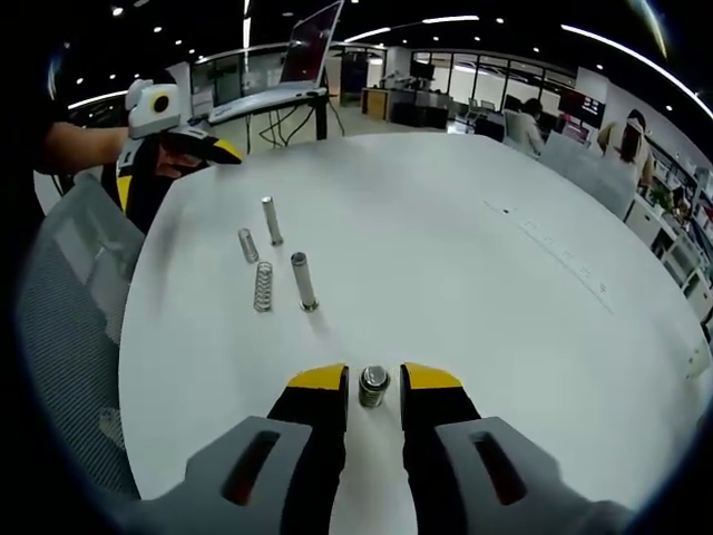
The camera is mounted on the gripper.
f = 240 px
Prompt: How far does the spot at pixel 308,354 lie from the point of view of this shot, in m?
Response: I'd say 0.170 metres.

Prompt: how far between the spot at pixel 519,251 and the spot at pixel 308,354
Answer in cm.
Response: Somewhere around 29.1 centimetres.

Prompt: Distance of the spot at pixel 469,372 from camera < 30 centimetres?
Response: Yes

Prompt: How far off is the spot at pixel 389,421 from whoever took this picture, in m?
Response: 0.134 metres, roughly.

